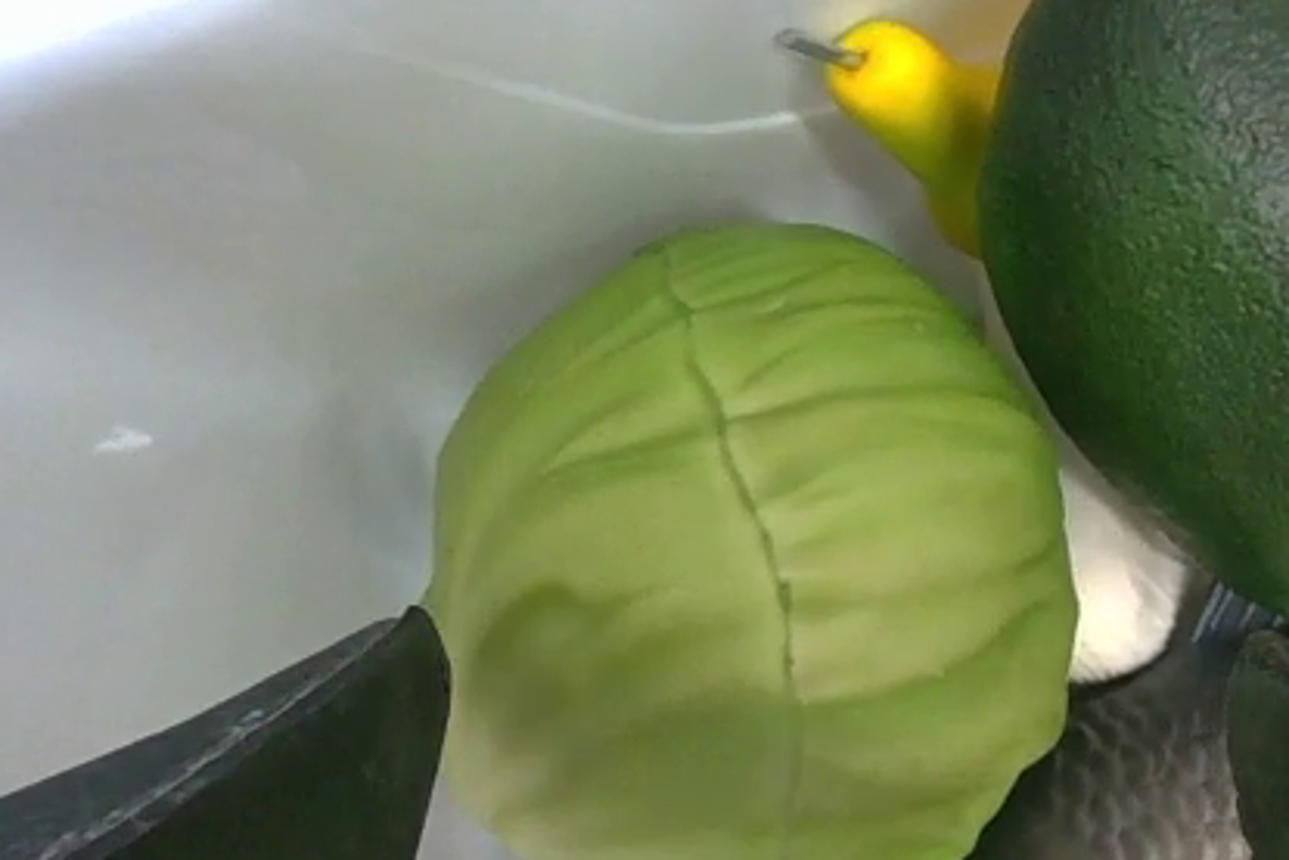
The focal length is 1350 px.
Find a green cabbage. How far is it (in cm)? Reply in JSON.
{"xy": [756, 606], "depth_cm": 14.3}
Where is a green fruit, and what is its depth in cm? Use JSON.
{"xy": [1240, 234], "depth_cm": 14.7}
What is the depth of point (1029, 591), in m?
0.155
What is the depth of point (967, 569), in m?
0.149
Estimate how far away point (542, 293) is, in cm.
16.9
